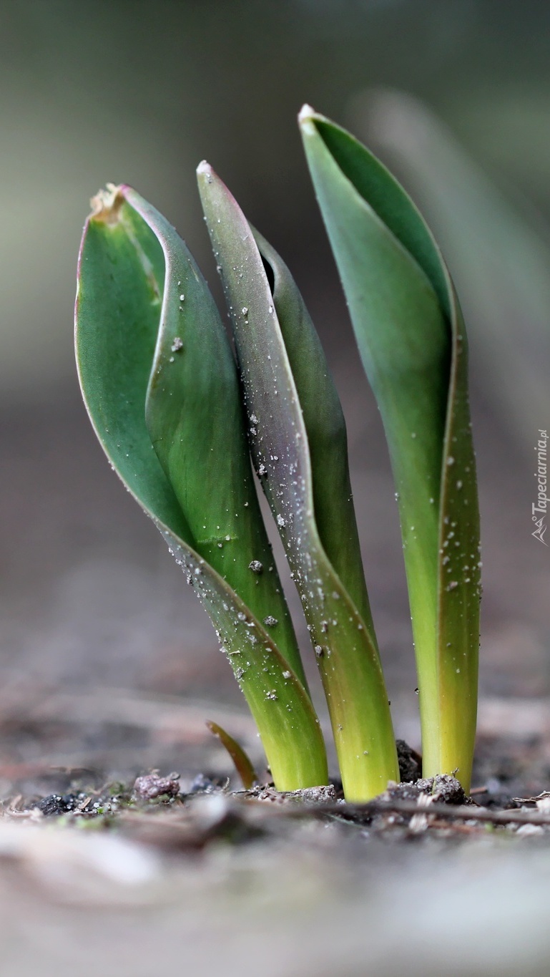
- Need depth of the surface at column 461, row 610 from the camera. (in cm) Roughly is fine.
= 13
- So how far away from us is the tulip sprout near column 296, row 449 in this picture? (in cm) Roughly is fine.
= 13
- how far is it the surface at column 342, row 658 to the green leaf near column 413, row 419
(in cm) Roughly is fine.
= 3
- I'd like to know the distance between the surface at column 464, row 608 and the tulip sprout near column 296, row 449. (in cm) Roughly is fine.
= 3
